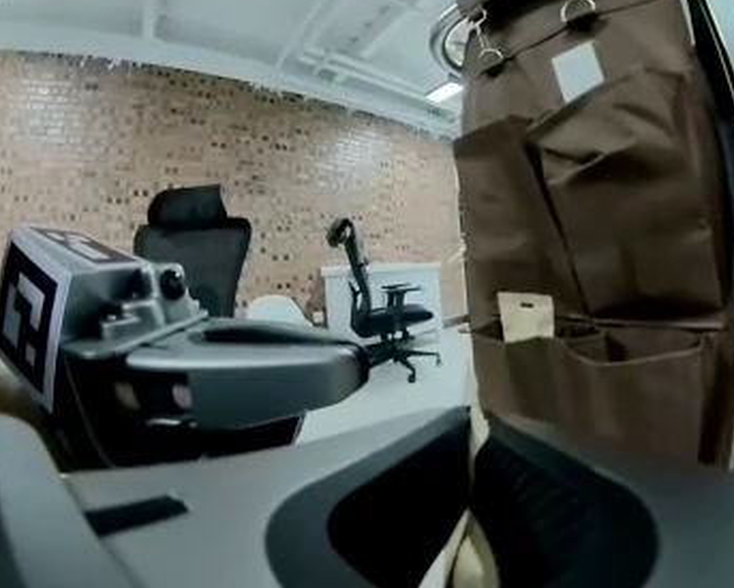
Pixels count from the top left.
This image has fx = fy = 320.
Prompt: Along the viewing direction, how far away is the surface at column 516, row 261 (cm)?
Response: It's 27.5 cm away.

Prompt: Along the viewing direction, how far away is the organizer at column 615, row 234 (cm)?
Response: It's 17.3 cm away.

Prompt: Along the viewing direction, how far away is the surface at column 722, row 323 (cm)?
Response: It's 13.3 cm away.

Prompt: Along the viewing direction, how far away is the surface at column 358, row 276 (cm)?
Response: It's 220.0 cm away.

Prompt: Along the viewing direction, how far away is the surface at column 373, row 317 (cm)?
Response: It's 227.9 cm away.

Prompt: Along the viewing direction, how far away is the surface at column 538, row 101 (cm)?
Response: It's 22.8 cm away.

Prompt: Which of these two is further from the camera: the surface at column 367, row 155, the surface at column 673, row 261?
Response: That's the surface at column 367, row 155.

